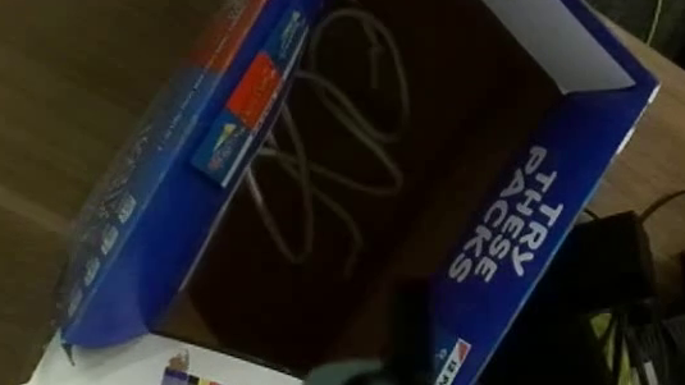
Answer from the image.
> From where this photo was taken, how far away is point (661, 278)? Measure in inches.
Roughly 26.0in.
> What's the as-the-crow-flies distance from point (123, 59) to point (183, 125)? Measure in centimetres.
Roughly 22.2cm.
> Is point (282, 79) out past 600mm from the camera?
No.
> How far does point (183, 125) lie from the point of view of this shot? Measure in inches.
Roughly 14.6in.
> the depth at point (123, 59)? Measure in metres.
Roughly 0.575m.
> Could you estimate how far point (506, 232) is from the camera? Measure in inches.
Roughly 17.1in.
